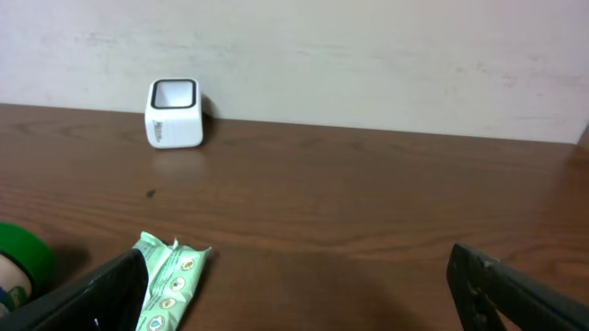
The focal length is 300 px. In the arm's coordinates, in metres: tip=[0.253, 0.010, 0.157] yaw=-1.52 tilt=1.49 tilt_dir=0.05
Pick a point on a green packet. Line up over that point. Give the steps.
Green packet: at (175, 262)
Spot straight below the gripper: below the picture
Gap right in the picture ≈ -0.102 m
Gap up in the picture ≈ 0.124 m
Picture right, in the arm's axes = (cos(yaw), sin(yaw)) = (cos(-1.52), sin(-1.52)) = (0.051, -0.999)
Picture up, in the arm's axes = (-sin(yaw), cos(yaw)) = (0.999, 0.051)
Move = gap right * picture right + gap up * picture up = -0.102 * (0.051, -0.999) + 0.124 * (0.999, 0.051) = (0.119, 0.108) m
New position = tip + move = (0.253, 0.010) + (0.119, 0.108) = (0.372, 0.118) m
Distance to move = sqrt(0.119^2 + 0.108^2) = 0.161 m
Already lined up (within 0.02 m)? 0.161 >= 0.02, so no
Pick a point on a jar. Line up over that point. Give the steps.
Jar: at (28, 257)
Spot straight below the gripper: below the picture
Gap right in the picture ≈ -0.210 m
Gap up in the picture ≈ 0.104 m
Picture right, in the arm's axes = (cos(yaw), sin(yaw)) = (cos(-1.52), sin(-1.52)) = (0.051, -0.999)
Picture up, in the arm's axes = (-sin(yaw), cos(yaw)) = (0.999, 0.051)
Move = gap right * picture right + gap up * picture up = -0.210 * (0.051, -0.999) + 0.104 * (0.999, 0.051) = (0.093, 0.215) m
New position = tip + move = (0.253, 0.010) + (0.093, 0.215) = (0.346, 0.225) m
Distance to move = sqrt(0.093^2 + 0.215^2) = 0.234 m
Already lined up (within 0.02 m)? 0.234 >= 0.02, so no
